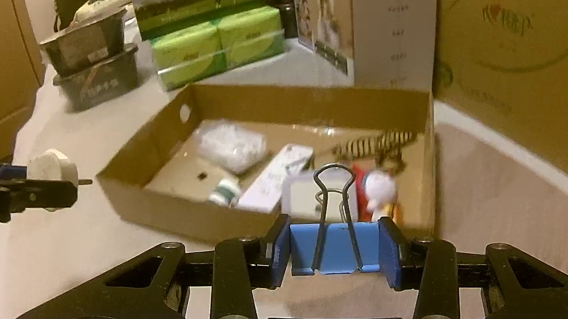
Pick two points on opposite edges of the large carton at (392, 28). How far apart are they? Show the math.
Real span ≈ 17.0 cm
Endpoints: (314, 24), (435, 31)
Apparent span = √((435 − 314)² + (31 − 24)²) = 121 px
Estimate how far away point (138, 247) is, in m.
0.309
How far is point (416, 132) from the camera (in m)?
0.434
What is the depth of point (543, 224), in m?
0.299
